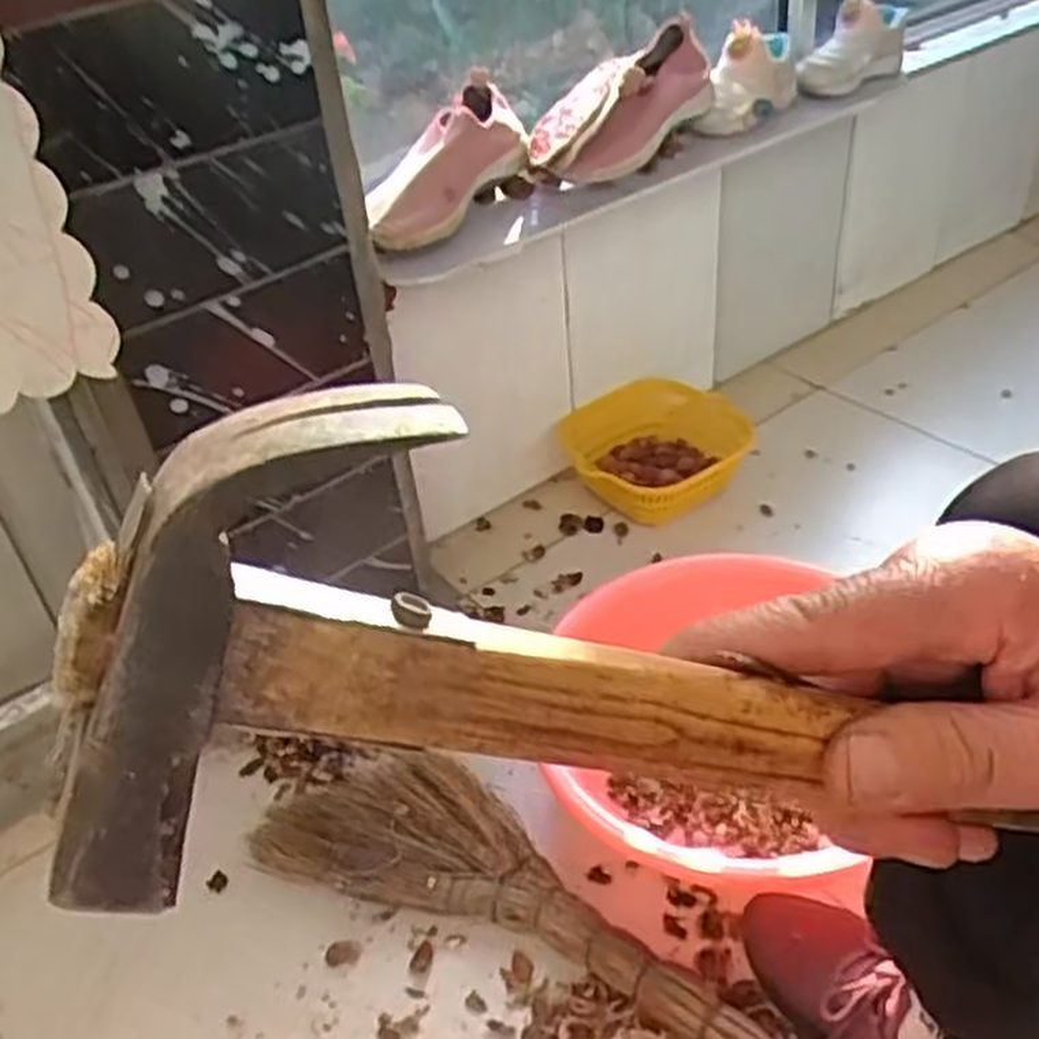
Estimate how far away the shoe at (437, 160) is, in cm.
97.4
